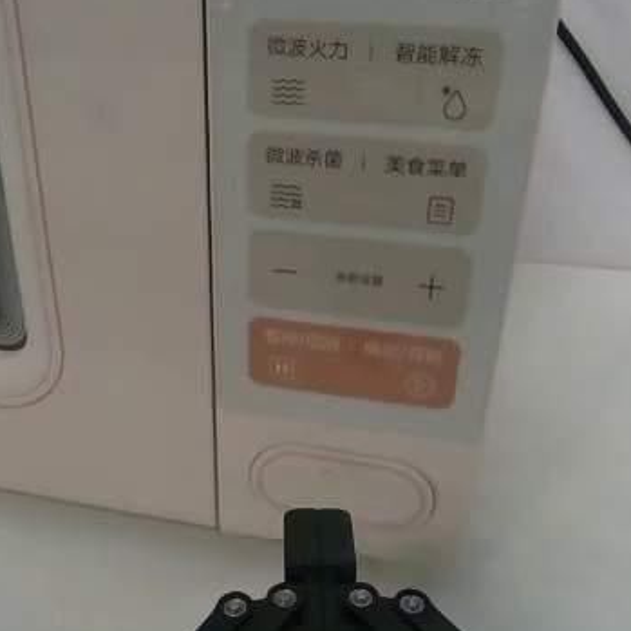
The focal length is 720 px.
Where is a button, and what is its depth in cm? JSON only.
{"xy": [384, 494], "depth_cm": 21.9}
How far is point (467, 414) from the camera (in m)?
0.20
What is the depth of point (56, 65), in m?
0.18
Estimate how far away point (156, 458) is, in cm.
23.4
